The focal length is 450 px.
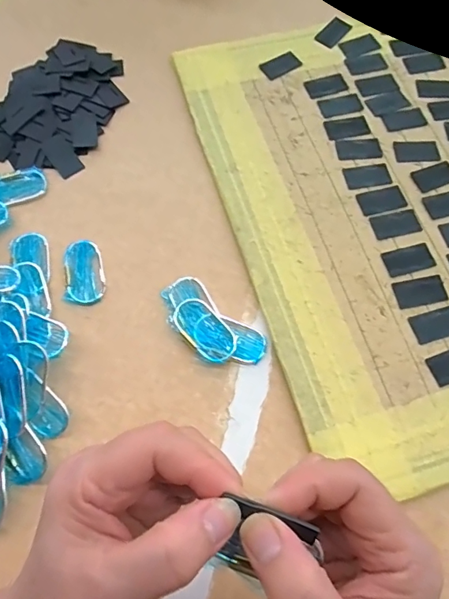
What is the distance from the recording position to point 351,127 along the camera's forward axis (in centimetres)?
43.7

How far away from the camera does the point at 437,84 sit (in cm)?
45.9

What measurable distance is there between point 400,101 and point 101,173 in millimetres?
305

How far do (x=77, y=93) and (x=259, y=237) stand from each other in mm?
244

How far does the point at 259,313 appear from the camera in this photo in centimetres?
36.9

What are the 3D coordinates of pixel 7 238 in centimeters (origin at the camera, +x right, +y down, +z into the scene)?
(-19.1, -5.4, 39.3)

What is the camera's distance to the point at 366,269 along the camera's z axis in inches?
14.85

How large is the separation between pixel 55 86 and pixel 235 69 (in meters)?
0.185

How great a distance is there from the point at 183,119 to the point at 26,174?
0.521ft

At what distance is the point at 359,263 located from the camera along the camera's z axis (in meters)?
0.379

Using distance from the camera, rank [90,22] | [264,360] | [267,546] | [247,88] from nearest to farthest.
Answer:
[267,546]
[264,360]
[247,88]
[90,22]

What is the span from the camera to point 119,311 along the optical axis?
36.9 centimetres

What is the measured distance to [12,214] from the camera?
404 mm

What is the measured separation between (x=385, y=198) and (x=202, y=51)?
253 mm

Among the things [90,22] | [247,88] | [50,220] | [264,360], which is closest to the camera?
[264,360]

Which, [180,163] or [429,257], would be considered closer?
[429,257]

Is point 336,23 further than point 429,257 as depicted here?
Yes

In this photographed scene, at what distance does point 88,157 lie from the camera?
43.0 cm

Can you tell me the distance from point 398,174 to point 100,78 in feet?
1.032

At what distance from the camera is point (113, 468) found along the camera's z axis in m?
0.185

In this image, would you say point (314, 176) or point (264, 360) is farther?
point (314, 176)

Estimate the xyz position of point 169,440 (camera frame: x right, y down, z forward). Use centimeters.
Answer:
(-2.3, 6.1, 19.2)

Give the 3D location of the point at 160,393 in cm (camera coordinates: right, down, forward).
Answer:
(-4.9, 7.3, 34.3)
